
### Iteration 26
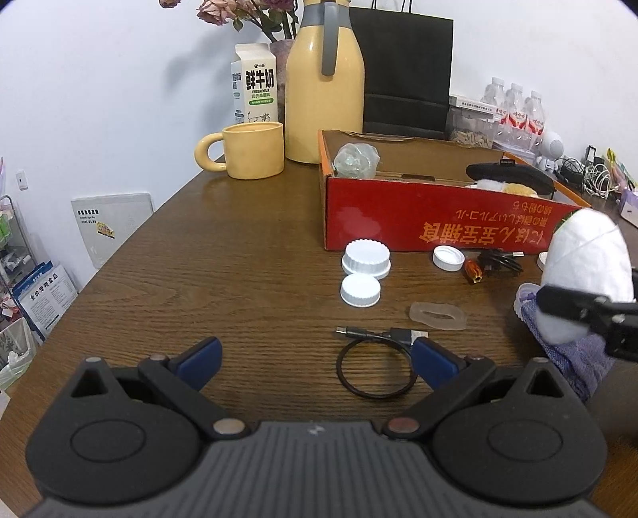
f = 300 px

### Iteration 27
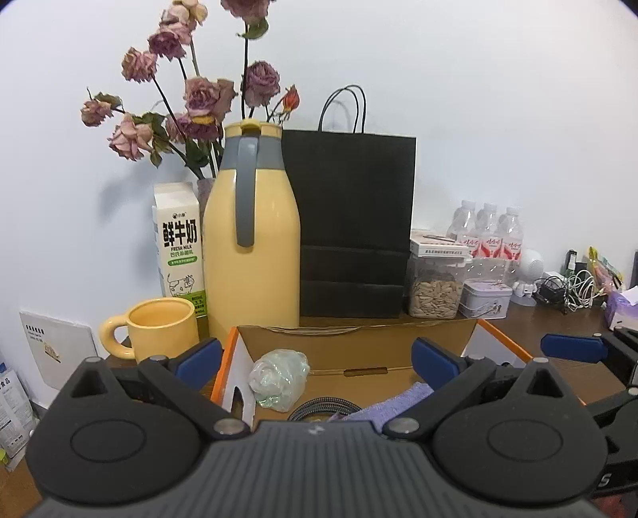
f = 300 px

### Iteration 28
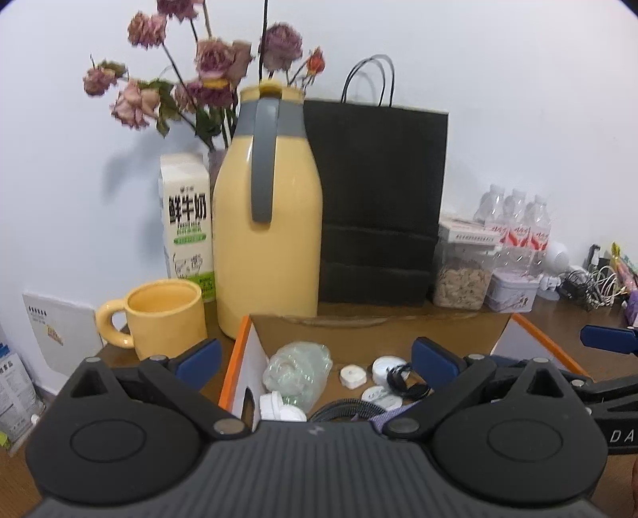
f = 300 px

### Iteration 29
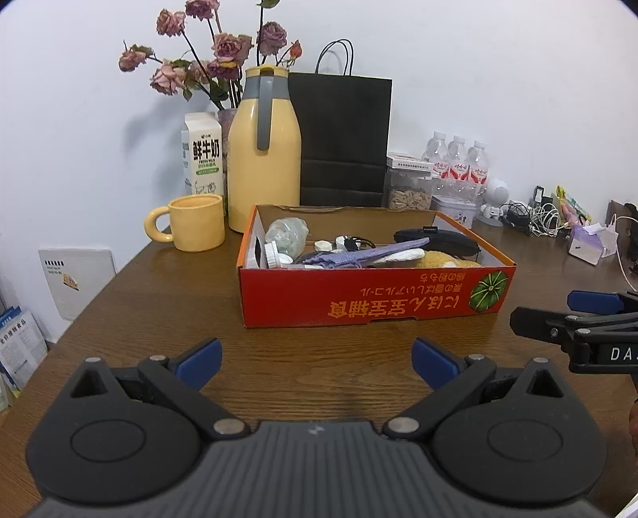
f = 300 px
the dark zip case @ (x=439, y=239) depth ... 35.3 centimeters
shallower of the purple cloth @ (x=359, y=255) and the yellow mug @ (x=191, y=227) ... the purple cloth
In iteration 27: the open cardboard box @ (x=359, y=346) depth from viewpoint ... 35.6 centimeters
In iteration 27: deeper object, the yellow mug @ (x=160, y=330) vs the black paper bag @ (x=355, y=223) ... the black paper bag
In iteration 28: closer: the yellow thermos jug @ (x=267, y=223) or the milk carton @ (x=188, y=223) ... the yellow thermos jug
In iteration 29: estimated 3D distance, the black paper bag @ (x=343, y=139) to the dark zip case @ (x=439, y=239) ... 36.0 centimeters
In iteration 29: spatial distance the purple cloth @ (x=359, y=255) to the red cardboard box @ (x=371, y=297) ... 5.3 centimeters
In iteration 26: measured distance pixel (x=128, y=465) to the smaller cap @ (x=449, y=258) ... 26.4 centimeters
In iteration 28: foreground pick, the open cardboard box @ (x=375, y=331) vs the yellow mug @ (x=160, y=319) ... the yellow mug
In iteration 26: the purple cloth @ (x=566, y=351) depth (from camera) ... 13.6 centimeters
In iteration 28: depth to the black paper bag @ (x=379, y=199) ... 44.6 centimeters
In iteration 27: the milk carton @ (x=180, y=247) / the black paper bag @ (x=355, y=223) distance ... 29.4 centimeters
